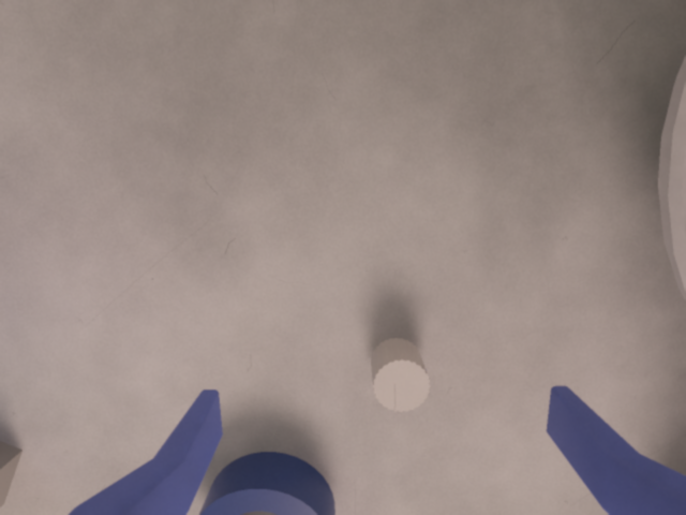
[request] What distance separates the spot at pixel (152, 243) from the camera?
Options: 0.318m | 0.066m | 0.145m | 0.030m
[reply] 0.145m
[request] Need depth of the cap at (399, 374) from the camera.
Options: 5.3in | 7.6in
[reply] 5.3in
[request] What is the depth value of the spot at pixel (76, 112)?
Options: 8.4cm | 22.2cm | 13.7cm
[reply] 13.7cm
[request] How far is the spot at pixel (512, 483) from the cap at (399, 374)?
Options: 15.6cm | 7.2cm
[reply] 7.2cm
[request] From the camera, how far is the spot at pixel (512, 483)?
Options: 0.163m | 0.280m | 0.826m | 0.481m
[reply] 0.163m
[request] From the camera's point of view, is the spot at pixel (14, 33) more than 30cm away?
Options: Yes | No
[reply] No
